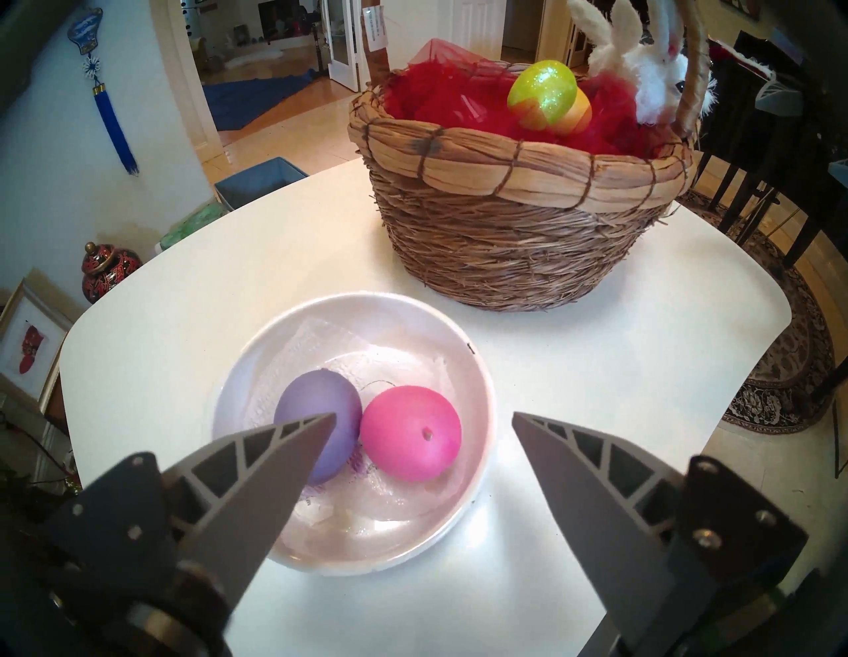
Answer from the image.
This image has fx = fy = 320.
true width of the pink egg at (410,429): 43 mm
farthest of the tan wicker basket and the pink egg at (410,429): The tan wicker basket
